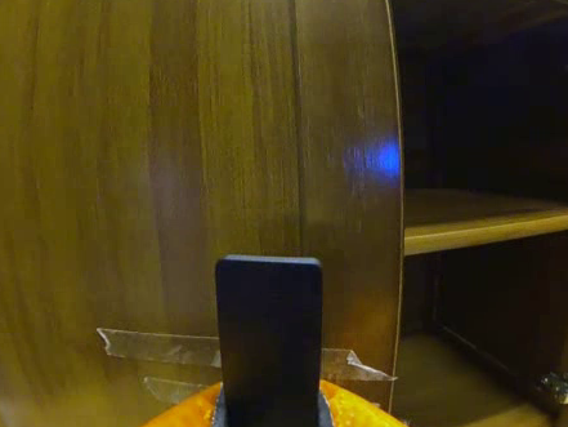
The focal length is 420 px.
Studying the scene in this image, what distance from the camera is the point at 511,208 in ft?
1.027

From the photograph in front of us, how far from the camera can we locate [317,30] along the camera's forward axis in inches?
4.69

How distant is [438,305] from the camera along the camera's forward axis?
1.894 ft

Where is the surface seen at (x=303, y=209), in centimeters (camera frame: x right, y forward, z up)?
(0.6, 13.0, 0.1)

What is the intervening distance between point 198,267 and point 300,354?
51 mm

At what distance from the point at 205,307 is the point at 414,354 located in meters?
0.501

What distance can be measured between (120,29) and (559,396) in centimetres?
48.0

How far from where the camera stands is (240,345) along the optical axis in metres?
0.109

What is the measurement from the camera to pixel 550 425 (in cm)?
31.7

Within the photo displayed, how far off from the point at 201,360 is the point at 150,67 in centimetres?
12.0

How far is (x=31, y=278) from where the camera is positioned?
14.6 cm

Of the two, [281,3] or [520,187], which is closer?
[281,3]

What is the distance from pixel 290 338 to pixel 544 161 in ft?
1.195

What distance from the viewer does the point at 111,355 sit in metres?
0.149

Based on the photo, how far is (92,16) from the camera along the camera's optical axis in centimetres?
12.4

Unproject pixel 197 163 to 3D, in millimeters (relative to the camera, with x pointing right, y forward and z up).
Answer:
(-28, 131, 19)

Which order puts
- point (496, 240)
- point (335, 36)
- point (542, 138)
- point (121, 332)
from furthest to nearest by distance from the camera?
point (542, 138) > point (496, 240) > point (121, 332) > point (335, 36)

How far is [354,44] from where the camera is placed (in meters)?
0.119

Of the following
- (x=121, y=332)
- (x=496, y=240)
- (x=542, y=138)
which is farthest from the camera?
(x=542, y=138)

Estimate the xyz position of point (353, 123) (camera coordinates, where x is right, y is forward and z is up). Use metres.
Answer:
(0.022, 0.123, 0.032)

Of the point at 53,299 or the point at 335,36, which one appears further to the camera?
the point at 53,299

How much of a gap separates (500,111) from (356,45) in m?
0.368
